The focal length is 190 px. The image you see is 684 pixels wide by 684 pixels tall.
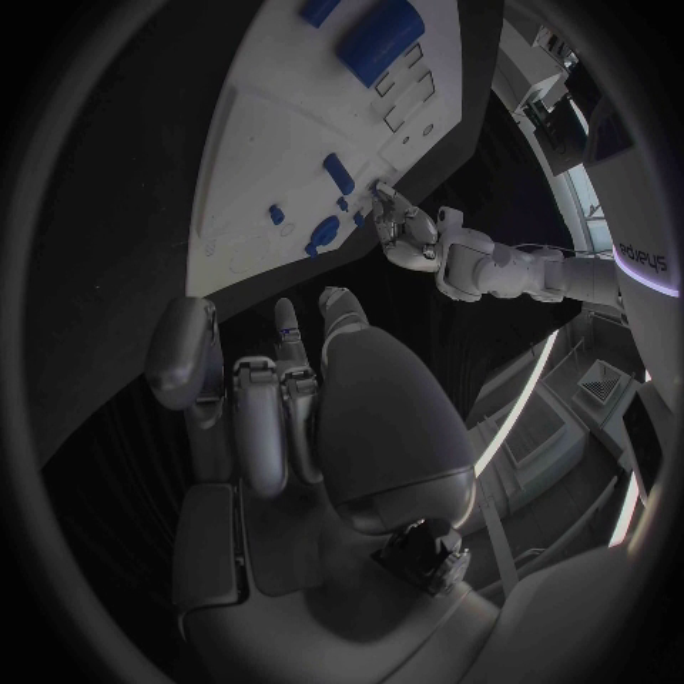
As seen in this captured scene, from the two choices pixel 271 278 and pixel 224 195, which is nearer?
pixel 224 195

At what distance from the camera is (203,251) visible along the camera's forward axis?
167 mm

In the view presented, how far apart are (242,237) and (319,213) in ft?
0.429

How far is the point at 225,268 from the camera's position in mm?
222

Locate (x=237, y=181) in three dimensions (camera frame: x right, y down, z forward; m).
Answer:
(-0.078, -0.100, 0.118)

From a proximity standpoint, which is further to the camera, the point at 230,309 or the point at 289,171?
the point at 230,309

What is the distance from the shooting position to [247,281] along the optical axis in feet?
0.995

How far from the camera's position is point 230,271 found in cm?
23.4

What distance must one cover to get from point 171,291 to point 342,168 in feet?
0.728

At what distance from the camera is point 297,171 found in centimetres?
15.3

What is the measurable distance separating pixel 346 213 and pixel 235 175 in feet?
0.861

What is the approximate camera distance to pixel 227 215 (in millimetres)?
139

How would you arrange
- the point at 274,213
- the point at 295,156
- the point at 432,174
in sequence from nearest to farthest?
the point at 295,156
the point at 274,213
the point at 432,174

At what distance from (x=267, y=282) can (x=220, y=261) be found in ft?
0.547

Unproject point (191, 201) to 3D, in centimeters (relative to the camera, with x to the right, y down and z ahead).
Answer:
(-12.3, -9.5, 11.8)

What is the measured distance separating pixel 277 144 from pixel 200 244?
0.110 meters

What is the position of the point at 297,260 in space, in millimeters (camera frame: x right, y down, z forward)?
(-81, -132, 369)

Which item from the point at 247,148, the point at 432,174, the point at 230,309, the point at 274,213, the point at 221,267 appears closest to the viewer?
the point at 247,148

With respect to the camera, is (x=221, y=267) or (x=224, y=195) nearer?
(x=224, y=195)

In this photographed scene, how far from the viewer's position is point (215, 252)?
0.184 meters

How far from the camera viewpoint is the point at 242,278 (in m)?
0.273

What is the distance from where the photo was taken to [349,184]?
0.539 feet

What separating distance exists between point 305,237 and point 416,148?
0.235m
